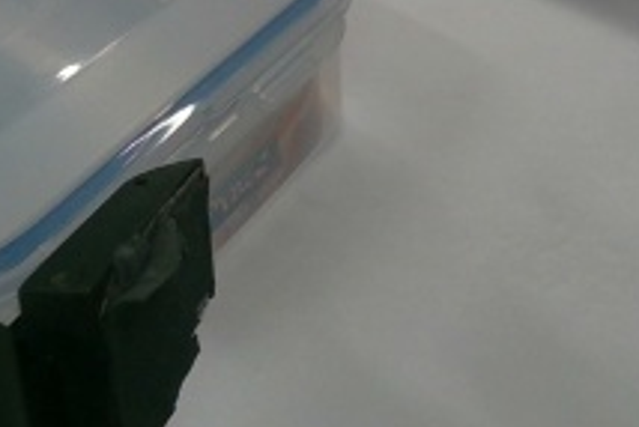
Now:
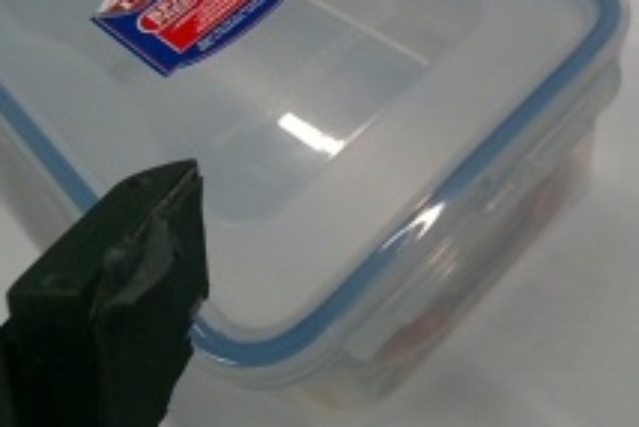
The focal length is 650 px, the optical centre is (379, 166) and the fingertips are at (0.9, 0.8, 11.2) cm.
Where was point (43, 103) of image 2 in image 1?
out of view
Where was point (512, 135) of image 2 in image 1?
[238, 69]
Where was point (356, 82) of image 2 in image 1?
[92, 14]
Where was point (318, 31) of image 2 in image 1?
out of view
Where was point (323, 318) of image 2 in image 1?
[37, 236]
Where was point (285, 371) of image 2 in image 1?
out of view
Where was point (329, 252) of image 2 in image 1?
[50, 174]
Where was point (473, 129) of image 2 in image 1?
[203, 62]
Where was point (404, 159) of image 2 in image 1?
[133, 88]
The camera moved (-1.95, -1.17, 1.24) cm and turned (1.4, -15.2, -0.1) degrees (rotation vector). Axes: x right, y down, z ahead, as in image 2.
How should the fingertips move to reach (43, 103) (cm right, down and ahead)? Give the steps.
Same point in image 1: out of view, so can't triangulate
Estimated depth ≈ 17.0 cm
Right of the camera = (x − centre x) × depth / focal length = (43 − 379) × 17.0 / 650 = -8.8 cm
Down from the camera = (y − centre y) × depth / focal length = (103 − 166) × 17.0 / 650 = -1.6 cm
From the fingertips = (right, down, depth) − fingertips = (-8.8, -1.6, 17.0) − (0.9, 0.8, 11.2) = (-9.7, -2.4, 5.8) cm
Between the fingers? no
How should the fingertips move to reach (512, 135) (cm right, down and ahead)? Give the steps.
Same point in image 1: (238, 69)
Lens distortion: small
With the camera's turn undone = (238, 69) rotated by (-1.4, 15.2, 0.1) degrees = (413, 87)
Shift in x = 413 − 512 = -99 px
Pixels from centre = 413 − 379 = 34 px
Depth = (focal length × move right − pixels from centre × move ahead) / shift = (650 × (-1.95) − 34 × 1.24) / (-99) = (-1267.5 − 42.16) / (-99) = -1309.66 / (-99) = 13.2 cm
Right of the camera = (x − centre x) × depth / focal length = (512 − 379) × 13.2 / 650 = 2.7 cm
Down from the camera = (y − centre y) × depth / focal length = (135 − 166) × 13.2 / 650 = -0.6 cm
From the fingertips = (right, down, depth) − fingertips = (2.7, -0.6, 13.2) − (0.9, 0.8, 11.2) = (1.8, -1.4, 2.0) cm
Between the fingers? no
